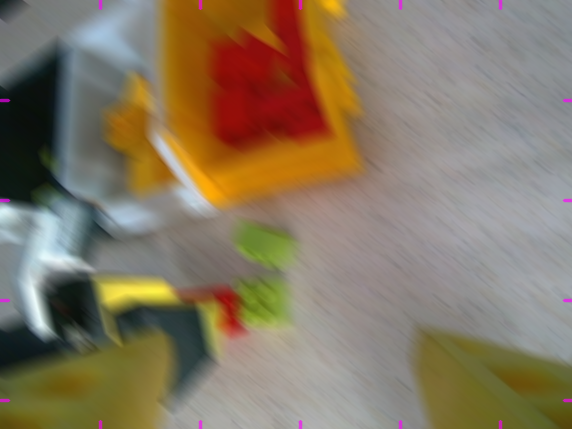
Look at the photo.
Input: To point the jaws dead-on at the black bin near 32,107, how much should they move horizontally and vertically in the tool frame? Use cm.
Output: 29.0 centimetres to the left, then 1.1 centimetres up
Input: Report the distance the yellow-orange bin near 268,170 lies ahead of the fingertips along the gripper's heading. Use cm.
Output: 16.2 centimetres
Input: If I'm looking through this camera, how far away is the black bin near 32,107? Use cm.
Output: 39.0 centimetres
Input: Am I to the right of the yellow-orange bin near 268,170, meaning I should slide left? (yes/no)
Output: yes
